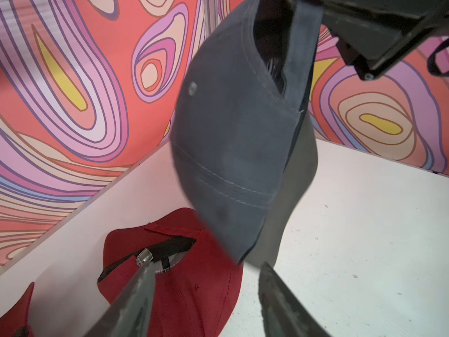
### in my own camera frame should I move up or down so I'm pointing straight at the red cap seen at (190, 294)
down

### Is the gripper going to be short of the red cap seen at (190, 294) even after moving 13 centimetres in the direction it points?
no

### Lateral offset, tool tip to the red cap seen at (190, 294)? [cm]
left 1.9 centimetres

